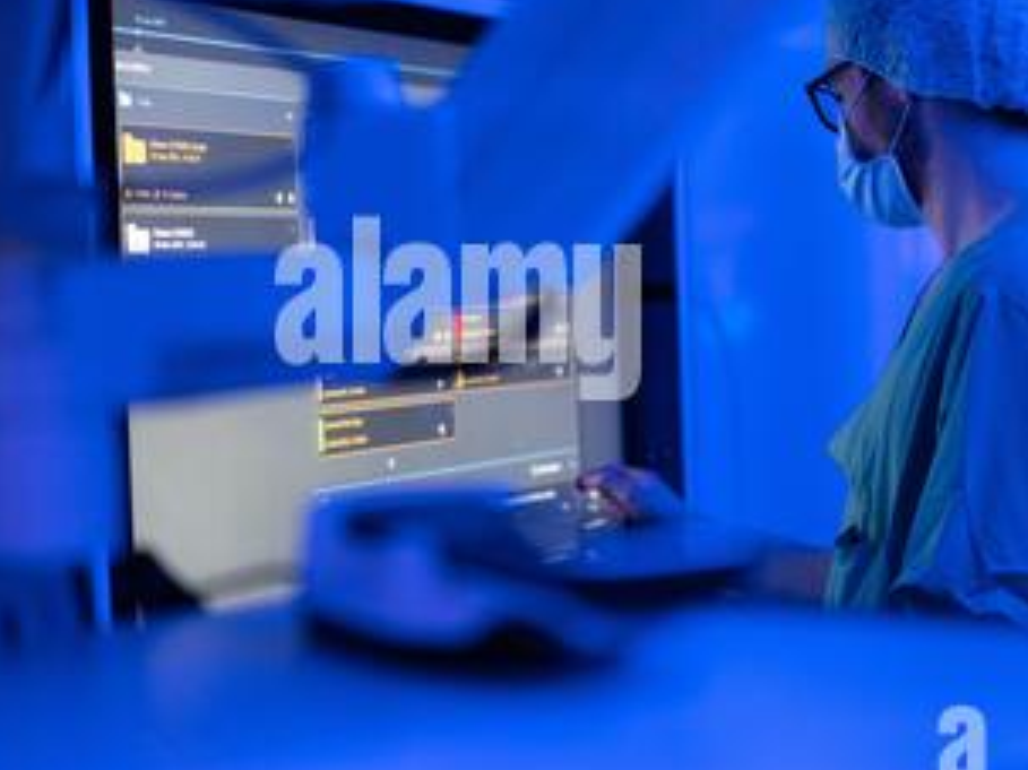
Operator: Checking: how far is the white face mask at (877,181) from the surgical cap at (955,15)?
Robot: approx. 0.18 m
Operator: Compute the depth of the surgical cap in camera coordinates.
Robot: approx. 2.30 m
